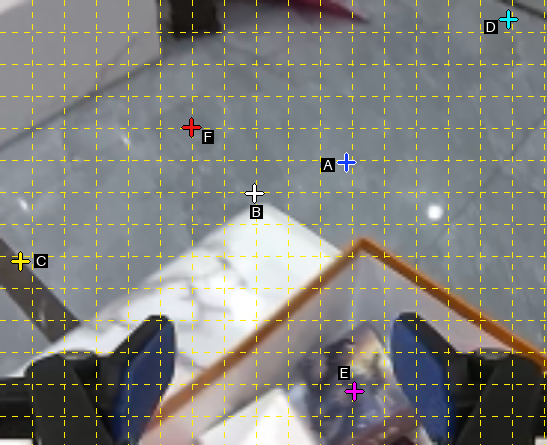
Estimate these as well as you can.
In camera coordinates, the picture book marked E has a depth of 1.2 feet.
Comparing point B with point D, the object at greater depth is point D.
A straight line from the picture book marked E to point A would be 2.9 feet long.
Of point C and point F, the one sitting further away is point F.
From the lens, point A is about 4.0 feet away.
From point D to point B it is 3.4 feet.
